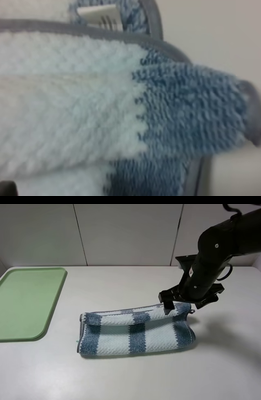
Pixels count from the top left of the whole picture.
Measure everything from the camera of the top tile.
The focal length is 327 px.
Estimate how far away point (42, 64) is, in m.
0.176
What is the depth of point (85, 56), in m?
0.177
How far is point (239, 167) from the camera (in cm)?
21.5
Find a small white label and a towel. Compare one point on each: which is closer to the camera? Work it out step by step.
Small white label: pixel (101, 16), depth ≈ 18.0 cm
Towel: pixel (68, 113), depth ≈ 14.0 cm
Compare the depths: 14.0 < 18.0
Answer: towel
